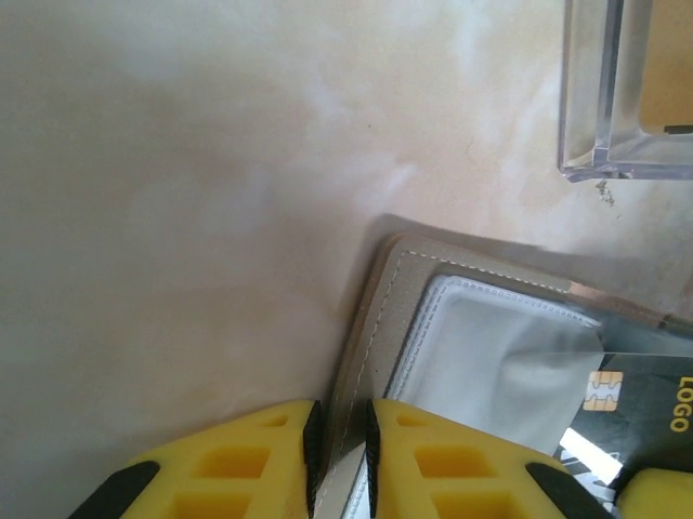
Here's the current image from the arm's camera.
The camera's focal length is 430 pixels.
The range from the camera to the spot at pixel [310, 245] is 77 mm.
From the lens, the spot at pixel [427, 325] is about 92 mm away.
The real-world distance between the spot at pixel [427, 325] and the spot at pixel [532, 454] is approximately 33 mm.
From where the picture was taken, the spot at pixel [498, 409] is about 108 mm away.
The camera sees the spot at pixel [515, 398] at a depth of 108 mm.
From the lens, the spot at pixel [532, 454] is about 66 mm away.
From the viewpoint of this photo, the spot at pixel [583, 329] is 109 mm away.
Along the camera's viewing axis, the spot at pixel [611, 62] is 103 mm out.
